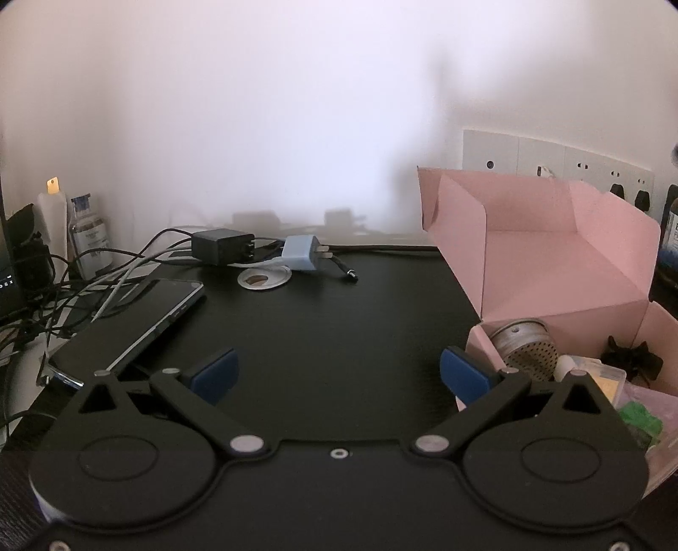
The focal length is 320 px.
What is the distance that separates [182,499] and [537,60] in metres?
0.528

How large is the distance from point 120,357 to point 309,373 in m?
0.138

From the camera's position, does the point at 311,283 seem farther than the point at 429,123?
No

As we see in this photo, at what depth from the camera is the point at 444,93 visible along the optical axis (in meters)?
0.338

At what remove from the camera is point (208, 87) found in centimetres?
34.0

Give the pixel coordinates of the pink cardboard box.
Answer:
[546, 272]

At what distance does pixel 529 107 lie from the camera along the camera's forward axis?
0.333 meters

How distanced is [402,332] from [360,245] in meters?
0.203

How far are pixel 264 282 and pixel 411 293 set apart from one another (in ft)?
0.480

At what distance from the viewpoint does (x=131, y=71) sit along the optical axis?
0.318 meters

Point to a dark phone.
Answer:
(131, 323)

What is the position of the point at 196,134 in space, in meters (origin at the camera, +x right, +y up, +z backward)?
(-0.195, 0.194, -0.368)

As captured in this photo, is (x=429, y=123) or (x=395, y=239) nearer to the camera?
(x=429, y=123)

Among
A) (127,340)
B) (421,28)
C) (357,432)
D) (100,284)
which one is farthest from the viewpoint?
(100,284)

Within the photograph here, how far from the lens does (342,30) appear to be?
309 mm

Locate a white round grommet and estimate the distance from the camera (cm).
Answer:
(265, 278), 32.4 cm

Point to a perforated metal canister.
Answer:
(526, 349)

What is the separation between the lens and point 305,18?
0.301m

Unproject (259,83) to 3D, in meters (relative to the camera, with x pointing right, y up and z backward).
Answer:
(-0.103, 0.246, -0.340)

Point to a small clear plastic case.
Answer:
(601,377)

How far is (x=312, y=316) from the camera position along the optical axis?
26.5 centimetres

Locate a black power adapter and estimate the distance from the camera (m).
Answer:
(220, 248), 0.330 m

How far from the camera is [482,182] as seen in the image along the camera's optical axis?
0.874 feet
